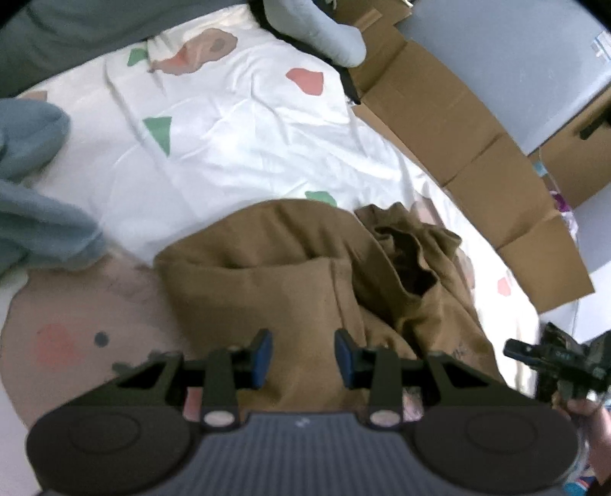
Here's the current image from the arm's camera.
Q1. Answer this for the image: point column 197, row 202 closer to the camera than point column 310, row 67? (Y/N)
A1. Y

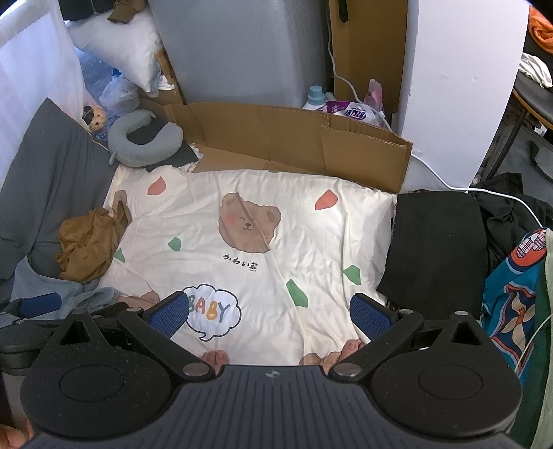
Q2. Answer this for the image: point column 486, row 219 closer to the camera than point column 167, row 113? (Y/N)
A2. Y

